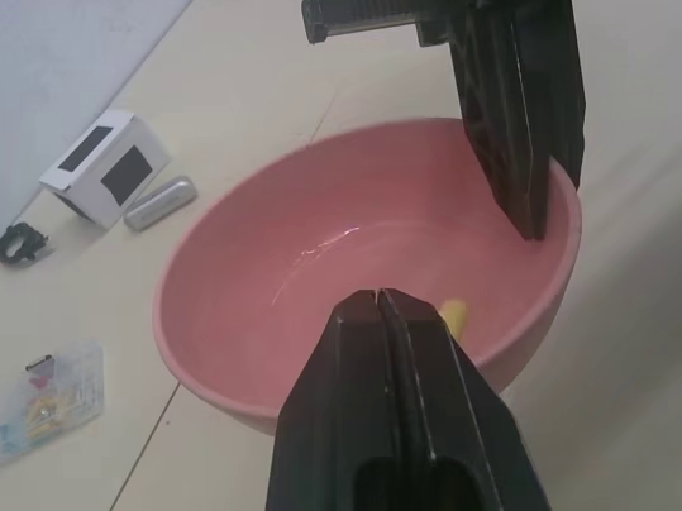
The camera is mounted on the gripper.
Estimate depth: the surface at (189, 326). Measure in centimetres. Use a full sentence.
Relative to the camera, the surface at (189, 326) sits at a depth of 17.9 centimetres.
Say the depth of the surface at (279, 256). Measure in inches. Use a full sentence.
Relative to the camera, the surface at (279, 256) sits at a depth of 8.6 inches.
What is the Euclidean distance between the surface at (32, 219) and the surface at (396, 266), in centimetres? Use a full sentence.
The 3D distance between the surface at (32, 219) and the surface at (396, 266) comes to 62.4 centimetres.
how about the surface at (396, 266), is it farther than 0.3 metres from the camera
no
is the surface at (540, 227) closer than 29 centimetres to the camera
yes
